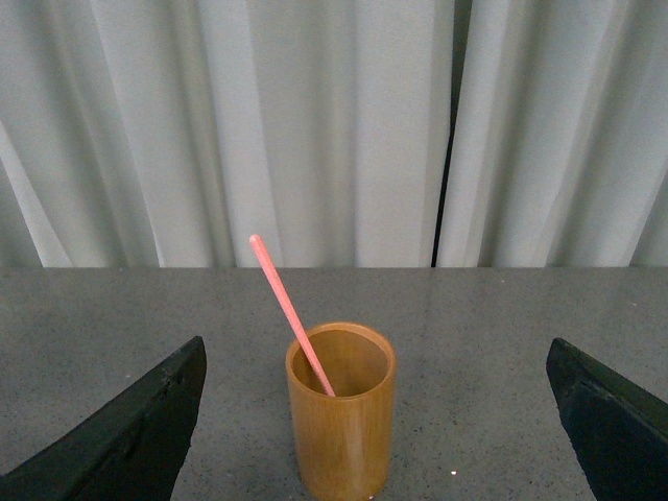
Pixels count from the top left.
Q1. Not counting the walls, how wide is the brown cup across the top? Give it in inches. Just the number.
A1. 2.9

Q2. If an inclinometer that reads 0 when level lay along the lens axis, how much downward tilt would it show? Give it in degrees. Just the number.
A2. 29

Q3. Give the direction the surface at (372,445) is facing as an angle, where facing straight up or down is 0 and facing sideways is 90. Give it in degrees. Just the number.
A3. 90

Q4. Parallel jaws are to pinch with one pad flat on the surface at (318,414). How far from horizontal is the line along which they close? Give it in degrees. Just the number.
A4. 1

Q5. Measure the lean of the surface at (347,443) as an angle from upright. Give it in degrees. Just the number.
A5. 0

